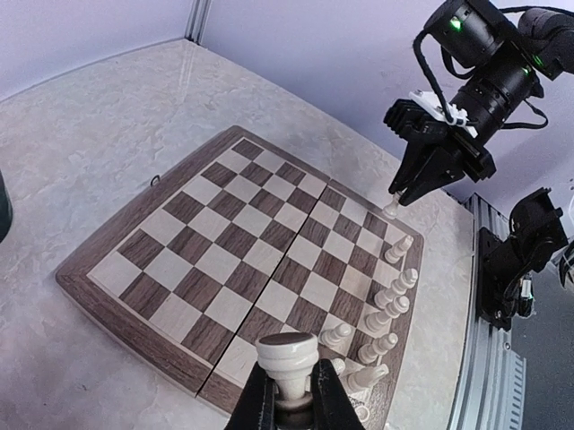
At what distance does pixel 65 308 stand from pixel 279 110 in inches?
16.93

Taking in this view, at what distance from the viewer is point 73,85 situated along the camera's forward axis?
38.4 cm

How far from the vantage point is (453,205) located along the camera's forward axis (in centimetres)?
52.0

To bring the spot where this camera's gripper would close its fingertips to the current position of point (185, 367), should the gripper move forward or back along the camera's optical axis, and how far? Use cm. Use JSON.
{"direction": "forward", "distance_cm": 10.1}

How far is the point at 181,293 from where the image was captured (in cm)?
23.2

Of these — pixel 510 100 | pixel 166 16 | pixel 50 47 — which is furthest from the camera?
pixel 166 16

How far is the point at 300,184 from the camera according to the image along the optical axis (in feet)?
1.193

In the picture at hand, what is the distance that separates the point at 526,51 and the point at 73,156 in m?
0.501

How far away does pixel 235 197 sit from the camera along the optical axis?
31.7 cm

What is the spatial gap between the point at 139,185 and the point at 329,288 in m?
0.223

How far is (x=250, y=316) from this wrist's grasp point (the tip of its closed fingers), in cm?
15.2

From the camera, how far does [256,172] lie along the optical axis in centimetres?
35.2

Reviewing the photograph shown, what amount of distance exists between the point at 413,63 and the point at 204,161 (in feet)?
1.390

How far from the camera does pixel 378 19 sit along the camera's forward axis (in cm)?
48.7

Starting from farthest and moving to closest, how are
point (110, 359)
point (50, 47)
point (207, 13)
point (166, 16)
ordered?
point (207, 13), point (166, 16), point (50, 47), point (110, 359)

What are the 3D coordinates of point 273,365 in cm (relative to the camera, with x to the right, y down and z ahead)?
(-0.4, 3.6, 7.1)

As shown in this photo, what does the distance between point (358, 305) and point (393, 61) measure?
46.1 cm

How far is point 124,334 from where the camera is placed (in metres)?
0.194

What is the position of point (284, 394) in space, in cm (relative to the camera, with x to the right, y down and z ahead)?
(-0.1, 4.6, 7.2)

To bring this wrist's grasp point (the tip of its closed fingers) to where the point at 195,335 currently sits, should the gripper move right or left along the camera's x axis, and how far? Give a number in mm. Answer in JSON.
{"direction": "left", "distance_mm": 69}

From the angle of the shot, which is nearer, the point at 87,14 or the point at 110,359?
the point at 110,359

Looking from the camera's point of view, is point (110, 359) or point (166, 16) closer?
point (110, 359)

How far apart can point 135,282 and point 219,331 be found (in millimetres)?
75

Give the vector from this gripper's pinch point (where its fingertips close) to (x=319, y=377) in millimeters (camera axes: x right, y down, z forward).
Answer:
(7, -9, -20)

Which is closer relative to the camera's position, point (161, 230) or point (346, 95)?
point (161, 230)

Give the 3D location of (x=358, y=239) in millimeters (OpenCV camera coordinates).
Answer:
(76, 26, 337)

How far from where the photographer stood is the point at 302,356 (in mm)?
72
